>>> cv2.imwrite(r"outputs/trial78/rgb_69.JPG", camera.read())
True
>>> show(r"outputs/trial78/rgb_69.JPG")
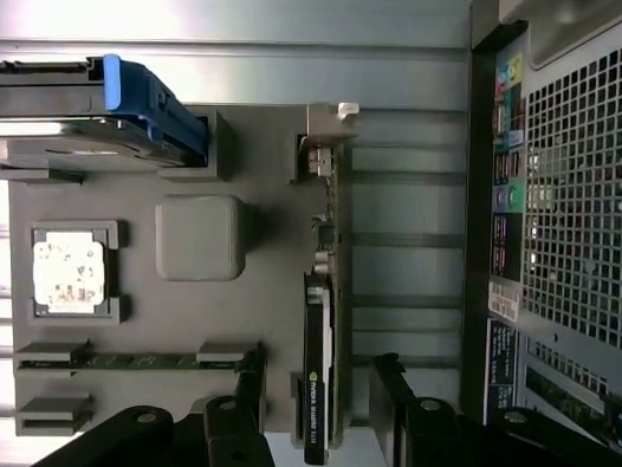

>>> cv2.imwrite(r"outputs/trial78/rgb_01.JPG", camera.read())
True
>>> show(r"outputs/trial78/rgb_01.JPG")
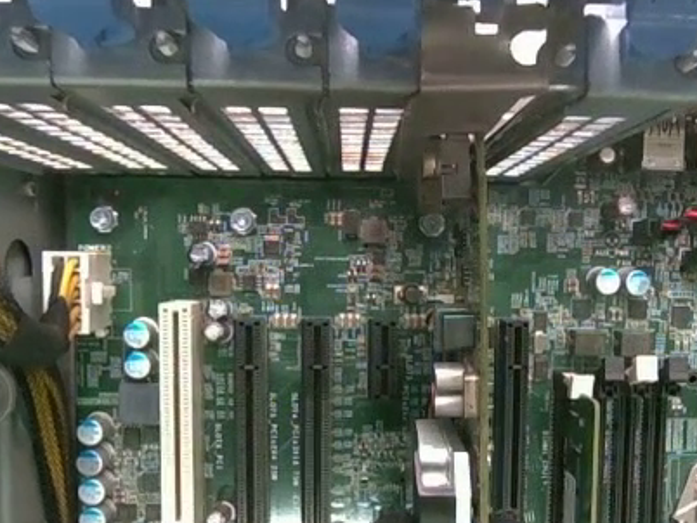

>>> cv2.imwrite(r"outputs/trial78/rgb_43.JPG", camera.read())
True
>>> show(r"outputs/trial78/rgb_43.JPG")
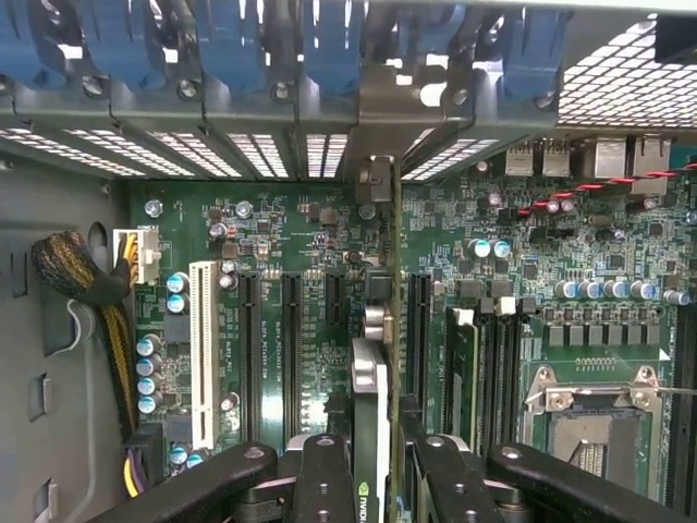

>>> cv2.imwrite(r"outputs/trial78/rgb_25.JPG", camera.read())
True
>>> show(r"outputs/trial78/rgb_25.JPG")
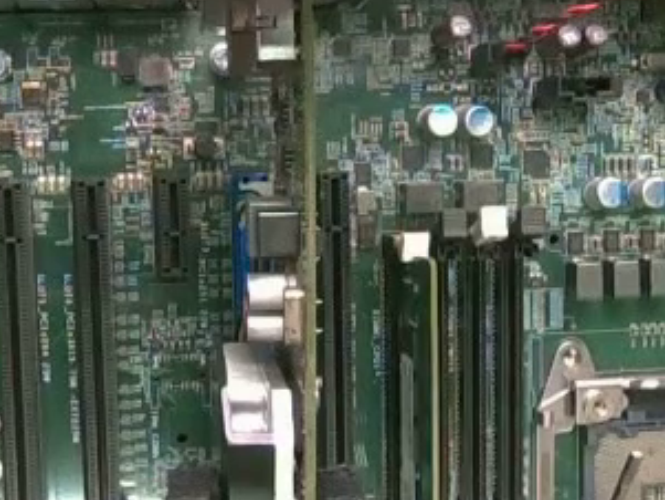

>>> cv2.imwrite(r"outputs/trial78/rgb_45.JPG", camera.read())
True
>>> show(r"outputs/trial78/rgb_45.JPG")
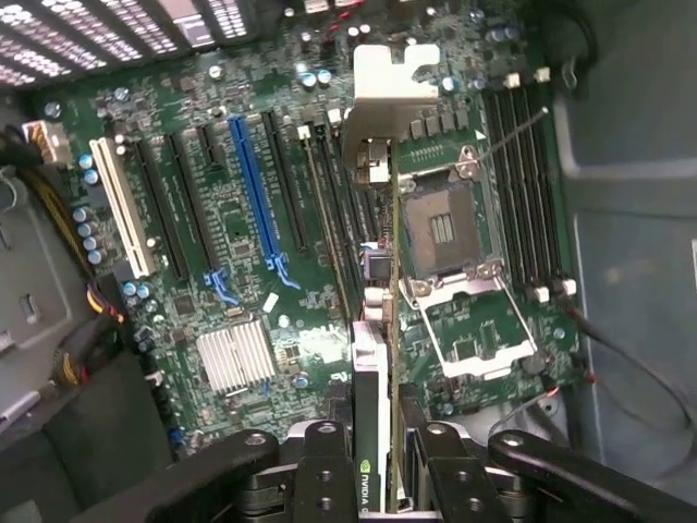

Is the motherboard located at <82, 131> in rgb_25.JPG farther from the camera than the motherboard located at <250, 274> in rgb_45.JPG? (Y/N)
N.

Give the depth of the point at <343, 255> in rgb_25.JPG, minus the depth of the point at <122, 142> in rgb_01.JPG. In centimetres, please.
6.9 cm.

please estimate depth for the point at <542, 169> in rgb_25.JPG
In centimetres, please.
24.4 cm.

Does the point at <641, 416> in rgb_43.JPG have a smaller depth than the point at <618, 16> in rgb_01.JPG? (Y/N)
N.

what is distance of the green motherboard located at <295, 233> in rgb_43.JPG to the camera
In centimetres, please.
20.7 cm.

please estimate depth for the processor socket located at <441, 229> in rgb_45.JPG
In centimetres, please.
29.7 cm.

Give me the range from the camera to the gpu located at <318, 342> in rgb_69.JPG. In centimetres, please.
22.2 cm.

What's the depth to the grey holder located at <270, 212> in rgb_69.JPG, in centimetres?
29.6 cm.

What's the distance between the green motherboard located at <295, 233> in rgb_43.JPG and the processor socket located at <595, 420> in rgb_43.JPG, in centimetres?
18.2 cm.

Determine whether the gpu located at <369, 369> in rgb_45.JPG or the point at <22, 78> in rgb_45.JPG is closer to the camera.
The gpu located at <369, 369> in rgb_45.JPG.

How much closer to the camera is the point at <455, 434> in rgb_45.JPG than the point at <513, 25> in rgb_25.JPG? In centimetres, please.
13.2 cm.

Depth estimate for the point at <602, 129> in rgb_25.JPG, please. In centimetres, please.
24.7 cm.

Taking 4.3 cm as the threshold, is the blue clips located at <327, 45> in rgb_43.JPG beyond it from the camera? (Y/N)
Y.

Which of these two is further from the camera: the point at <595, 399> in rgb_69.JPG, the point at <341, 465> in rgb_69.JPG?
The point at <341, 465> in rgb_69.JPG.

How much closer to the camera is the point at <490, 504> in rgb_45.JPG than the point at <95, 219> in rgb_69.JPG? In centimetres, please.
21.7 cm.

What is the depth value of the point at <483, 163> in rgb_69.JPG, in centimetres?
28.2 cm.

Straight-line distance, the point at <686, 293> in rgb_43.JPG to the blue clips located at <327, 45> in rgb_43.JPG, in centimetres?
23.3 cm.

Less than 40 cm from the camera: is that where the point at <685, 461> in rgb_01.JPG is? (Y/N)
Y.

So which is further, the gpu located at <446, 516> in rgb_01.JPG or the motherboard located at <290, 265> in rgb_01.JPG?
The motherboard.

